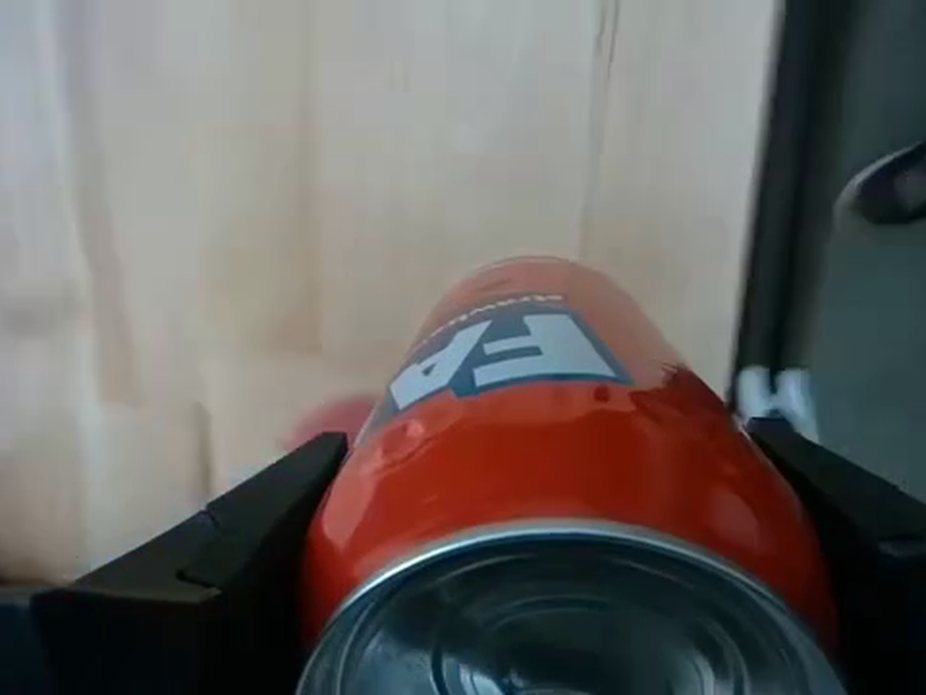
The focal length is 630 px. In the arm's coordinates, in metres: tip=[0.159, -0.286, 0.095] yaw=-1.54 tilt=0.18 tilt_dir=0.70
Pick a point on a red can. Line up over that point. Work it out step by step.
Red can: pixel (562, 464)
Spot straight below the gripper: (507, 461)
Error right in the picture ≈ 0.006 m
Error up in the picture ≈ 0.020 m
Picture right, in the arm's axes = (cos(yaw), sin(yaw)) = (cos(-1.54), sin(-1.54)) = (0.031, -1.000)
Picture up, in the arm's axes = (-sin(yaw), cos(yaw)) = (1.000, 0.031)
Move = error right × picture right + error up × picture up = 0.006 × (0.031, -1.000) + 0.020 × (1.000, 0.031) = (0.020, -0.005) m
New position = tip + move = (0.159, -0.286) + (0.020, -0.005) = (0.179, -0.291) m
Length of the move = √(0.020² + (-0.005)²) = 0.021 m
Already lined up (within 0.02 m)? 0.021 ≥ 0.02, so no
